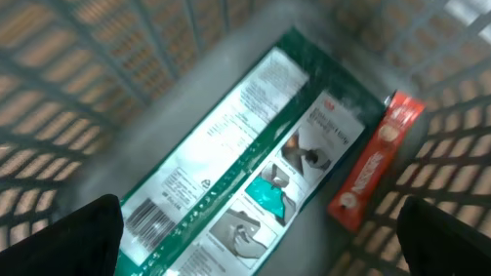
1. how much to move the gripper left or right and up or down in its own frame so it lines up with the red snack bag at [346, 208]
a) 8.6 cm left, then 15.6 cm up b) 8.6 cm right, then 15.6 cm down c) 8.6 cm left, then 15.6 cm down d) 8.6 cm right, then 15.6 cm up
b
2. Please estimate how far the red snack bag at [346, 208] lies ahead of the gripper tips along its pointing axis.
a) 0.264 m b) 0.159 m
b
